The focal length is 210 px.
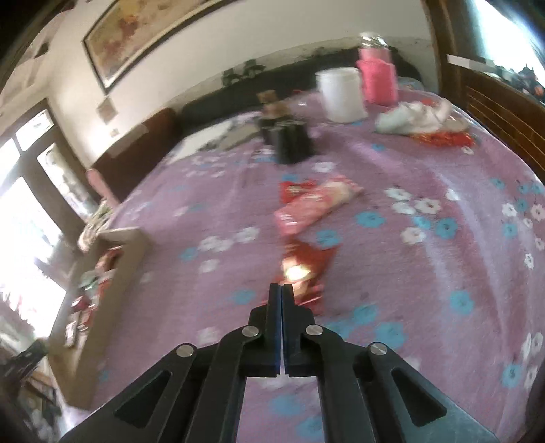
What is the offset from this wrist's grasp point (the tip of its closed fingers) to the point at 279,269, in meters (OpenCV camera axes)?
(0.000, -0.006, 0.055)

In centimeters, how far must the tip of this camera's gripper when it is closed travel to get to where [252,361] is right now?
6.6

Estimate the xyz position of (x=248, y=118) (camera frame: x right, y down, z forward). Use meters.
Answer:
(-0.085, -0.334, 0.536)

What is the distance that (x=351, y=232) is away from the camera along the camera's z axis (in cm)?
18.5

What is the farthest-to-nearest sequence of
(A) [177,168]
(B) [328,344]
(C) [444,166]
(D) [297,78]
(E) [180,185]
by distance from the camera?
(D) [297,78]
(A) [177,168]
(E) [180,185]
(C) [444,166]
(B) [328,344]

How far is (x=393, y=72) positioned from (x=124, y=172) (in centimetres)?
154.8

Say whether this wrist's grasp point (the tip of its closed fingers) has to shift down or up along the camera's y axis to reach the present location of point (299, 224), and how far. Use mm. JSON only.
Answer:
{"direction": "up", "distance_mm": 47}

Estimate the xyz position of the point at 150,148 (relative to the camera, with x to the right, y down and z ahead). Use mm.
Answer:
(-989, -668, 1300)

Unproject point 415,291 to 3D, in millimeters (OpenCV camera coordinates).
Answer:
(103, 42, 129)

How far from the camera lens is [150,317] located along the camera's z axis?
190 millimetres

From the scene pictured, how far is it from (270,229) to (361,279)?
0.353 ft

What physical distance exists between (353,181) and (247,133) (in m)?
0.33

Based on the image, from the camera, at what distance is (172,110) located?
1.50 meters

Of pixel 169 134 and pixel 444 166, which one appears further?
pixel 169 134

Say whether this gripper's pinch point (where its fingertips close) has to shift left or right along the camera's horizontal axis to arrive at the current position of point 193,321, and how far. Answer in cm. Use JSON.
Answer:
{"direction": "left", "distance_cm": 8.0}

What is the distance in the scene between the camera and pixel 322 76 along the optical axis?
0.983 ft

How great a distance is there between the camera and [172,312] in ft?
0.61

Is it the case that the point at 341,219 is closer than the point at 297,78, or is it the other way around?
the point at 341,219

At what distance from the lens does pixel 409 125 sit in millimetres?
229

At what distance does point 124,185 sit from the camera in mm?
1133

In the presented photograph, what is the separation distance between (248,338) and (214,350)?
14 millimetres

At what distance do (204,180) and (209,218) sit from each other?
12.4cm

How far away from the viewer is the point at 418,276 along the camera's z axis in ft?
0.44

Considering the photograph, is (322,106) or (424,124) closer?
(424,124)

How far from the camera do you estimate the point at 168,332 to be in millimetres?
172

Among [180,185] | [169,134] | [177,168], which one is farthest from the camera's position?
[169,134]

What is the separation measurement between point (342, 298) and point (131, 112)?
8.293 feet
